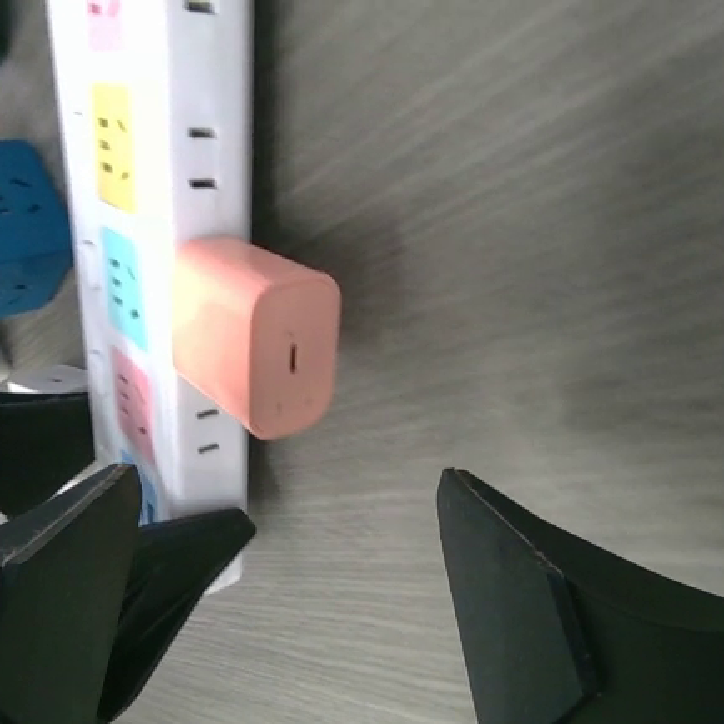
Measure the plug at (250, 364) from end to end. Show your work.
Actual span ≈ 4.7 cm
Opposite edges: (245, 428), (260, 248)
Apparent span = √((260 - 245)² + (428 - 248)²) = 181 px
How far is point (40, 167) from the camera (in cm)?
29.5
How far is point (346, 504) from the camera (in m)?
0.225
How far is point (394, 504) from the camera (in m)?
0.209
